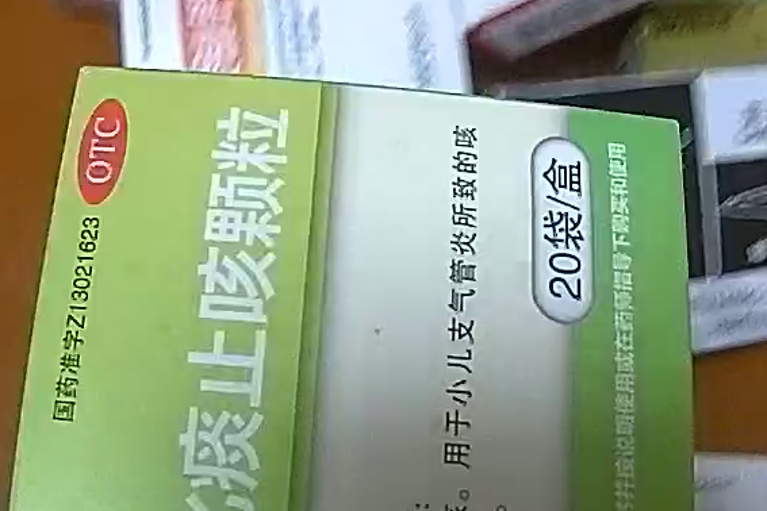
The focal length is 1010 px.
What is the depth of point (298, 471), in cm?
10.9
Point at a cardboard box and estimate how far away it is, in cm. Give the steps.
Pixel: (352, 506)
Opposite edges: (19, 446), (691, 484)
Span in the image = √((691 - 19)² + (484 - 446)²) = 673 px
Real span ≈ 7.8 cm
Depth = focal length · real span / span in the image = 1010 · 7.8 / 673 = 11.7 cm
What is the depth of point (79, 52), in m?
0.27
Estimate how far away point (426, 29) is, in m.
0.23
